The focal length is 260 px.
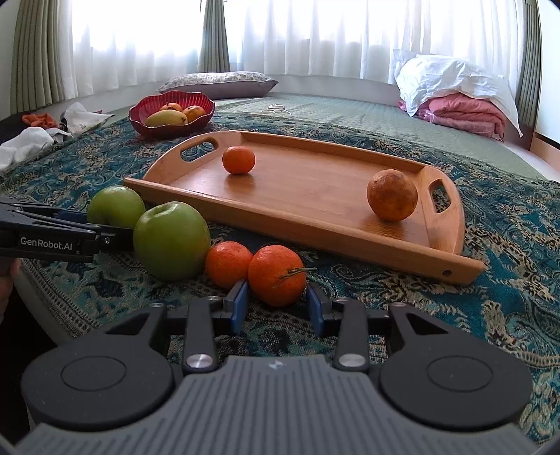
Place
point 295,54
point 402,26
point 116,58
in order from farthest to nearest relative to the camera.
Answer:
point 295,54, point 402,26, point 116,58

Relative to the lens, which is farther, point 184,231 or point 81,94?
point 81,94

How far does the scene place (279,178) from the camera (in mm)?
322

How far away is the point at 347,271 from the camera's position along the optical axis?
0.195 metres

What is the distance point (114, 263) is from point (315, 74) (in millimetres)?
1740

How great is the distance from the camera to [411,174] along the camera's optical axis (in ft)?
1.195

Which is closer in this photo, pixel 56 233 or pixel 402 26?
pixel 56 233

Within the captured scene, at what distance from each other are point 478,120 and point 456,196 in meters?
1.230

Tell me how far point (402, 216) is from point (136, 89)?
1.570 m

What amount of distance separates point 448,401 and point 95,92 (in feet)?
4.920

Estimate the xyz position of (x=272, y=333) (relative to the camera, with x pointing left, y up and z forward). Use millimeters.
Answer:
(2, -65, 145)

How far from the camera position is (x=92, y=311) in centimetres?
14.3

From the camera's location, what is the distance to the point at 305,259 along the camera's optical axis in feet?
0.674

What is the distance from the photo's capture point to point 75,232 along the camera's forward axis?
0.122 m

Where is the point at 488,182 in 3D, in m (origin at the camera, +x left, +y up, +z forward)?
(-0.424, 0.082, 0.391)

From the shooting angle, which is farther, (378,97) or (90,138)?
(378,97)

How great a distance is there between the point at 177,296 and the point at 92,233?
71mm

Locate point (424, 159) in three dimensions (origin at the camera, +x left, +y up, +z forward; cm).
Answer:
(-30.6, 13.2, 46.8)

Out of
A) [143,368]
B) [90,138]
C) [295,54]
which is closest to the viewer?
[143,368]

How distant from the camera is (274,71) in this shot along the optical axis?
63.58 inches

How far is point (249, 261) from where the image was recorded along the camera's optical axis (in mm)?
149

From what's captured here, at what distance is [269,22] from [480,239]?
73.59 inches

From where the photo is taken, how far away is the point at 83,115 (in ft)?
2.517
